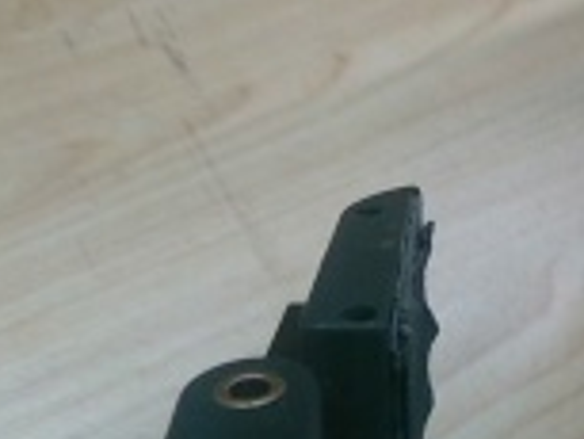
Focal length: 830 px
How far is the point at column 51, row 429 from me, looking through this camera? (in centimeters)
20.6 cm
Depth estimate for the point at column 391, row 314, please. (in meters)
0.082 m
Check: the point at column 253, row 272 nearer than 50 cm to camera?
yes
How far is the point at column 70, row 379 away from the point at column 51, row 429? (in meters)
0.013 m
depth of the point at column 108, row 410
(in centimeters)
20.8 cm
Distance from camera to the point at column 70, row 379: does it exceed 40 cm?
no
